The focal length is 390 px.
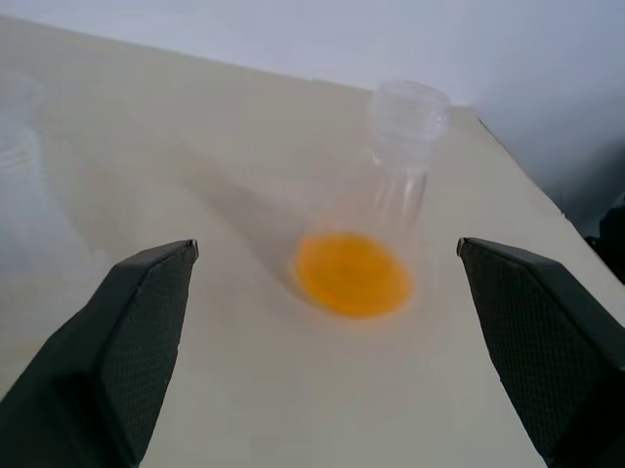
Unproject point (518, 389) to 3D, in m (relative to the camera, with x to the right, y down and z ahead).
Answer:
(0.041, 0.031, 0.075)

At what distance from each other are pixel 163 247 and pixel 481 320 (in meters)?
0.078

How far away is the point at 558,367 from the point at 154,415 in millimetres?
73

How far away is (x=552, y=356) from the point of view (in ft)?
0.217

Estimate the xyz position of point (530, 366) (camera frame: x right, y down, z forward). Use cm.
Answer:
(4.2, 2.5, 7.1)

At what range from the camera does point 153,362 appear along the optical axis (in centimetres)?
7.1

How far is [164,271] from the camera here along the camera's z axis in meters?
0.079

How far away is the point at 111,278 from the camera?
0.071 m

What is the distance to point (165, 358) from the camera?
7.8 cm

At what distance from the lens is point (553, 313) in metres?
0.066

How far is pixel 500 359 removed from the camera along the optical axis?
81 mm

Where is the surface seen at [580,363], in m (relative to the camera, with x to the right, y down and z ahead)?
(0.043, 0.021, 0.060)

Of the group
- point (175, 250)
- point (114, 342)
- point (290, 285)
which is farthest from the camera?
point (290, 285)

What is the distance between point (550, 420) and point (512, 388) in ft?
0.035

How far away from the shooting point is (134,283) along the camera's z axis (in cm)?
6.9

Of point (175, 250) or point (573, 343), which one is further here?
point (175, 250)

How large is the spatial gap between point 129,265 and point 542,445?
0.273ft

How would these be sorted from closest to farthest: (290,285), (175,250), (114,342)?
(114,342), (175,250), (290,285)

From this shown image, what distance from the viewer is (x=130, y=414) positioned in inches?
2.47
